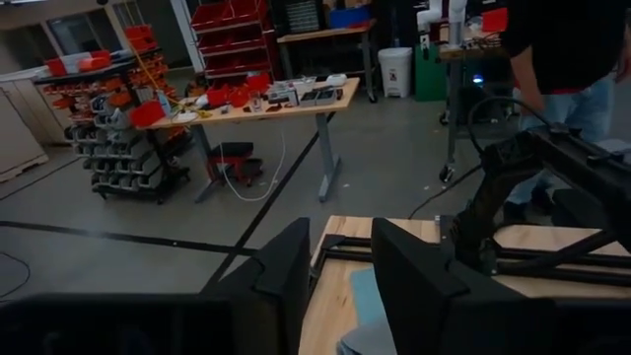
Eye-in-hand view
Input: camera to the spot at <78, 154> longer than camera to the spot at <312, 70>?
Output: No.
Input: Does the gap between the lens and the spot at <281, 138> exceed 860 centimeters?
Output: No.
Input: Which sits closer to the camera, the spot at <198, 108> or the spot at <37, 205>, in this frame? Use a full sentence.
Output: Measured from the camera, the closer of the spot at <198, 108> and the spot at <37, 205> is the spot at <198, 108>.
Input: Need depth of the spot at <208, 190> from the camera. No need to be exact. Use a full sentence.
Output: The camera sees the spot at <208, 190> at a depth of 321 centimeters.
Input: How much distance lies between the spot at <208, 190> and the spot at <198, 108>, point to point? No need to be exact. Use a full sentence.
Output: Between the spot at <208, 190> and the spot at <198, 108>, the distance is 84 centimeters.
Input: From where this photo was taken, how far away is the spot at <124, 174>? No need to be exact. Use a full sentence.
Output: In this image, the depth of the spot at <124, 174> is roughly 315 centimeters.
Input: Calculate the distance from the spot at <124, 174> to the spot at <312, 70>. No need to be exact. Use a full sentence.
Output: distance from the spot at <124, 174> to the spot at <312, 70> is roughly 323 centimeters
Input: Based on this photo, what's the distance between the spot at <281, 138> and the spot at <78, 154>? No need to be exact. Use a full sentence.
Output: Taking depth into account, the spot at <281, 138> and the spot at <78, 154> are 217 centimeters apart.
